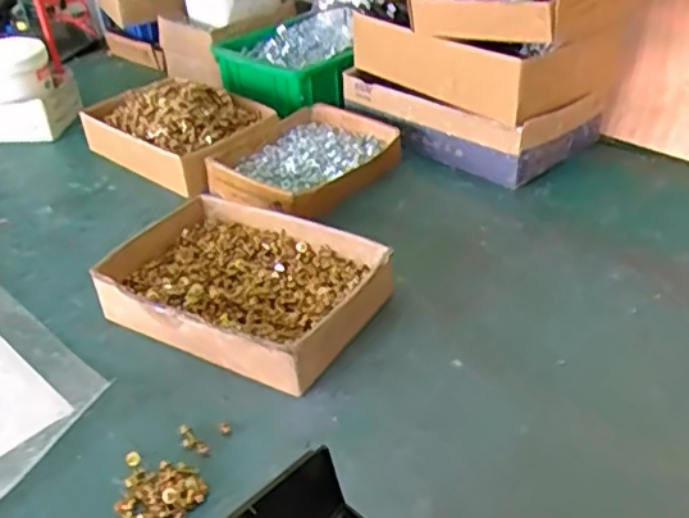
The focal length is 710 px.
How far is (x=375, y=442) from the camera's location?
0.474 meters

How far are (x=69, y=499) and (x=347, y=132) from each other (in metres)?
0.490

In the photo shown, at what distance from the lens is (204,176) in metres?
0.731

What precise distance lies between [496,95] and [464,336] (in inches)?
10.65

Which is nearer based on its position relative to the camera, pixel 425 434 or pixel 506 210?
pixel 425 434

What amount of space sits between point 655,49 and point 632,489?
0.546 metres

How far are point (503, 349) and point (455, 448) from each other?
10.6 centimetres

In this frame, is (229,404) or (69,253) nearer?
(229,404)

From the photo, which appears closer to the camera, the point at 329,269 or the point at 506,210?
the point at 329,269

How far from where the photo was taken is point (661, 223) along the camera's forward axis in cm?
67.2

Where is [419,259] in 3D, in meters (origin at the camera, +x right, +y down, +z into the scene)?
(0.067, 0.001, 0.639)

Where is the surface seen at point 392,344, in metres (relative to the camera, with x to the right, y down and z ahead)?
(0.037, 0.066, 0.558)

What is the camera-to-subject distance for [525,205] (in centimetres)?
71.0

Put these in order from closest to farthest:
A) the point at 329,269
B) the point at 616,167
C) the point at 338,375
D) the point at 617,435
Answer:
the point at 617,435 → the point at 338,375 → the point at 329,269 → the point at 616,167

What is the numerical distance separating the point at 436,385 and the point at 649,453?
146 millimetres

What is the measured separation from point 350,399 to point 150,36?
764 mm

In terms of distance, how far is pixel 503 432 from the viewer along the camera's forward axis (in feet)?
1.559

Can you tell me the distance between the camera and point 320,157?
76.5 centimetres

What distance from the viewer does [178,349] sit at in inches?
21.83

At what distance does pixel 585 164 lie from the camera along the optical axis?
2.547 ft

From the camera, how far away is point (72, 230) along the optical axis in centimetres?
71.8

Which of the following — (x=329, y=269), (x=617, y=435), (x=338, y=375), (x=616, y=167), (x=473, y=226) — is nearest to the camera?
(x=617, y=435)

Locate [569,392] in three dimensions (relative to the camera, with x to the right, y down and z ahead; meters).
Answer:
(0.158, 0.094, 0.504)
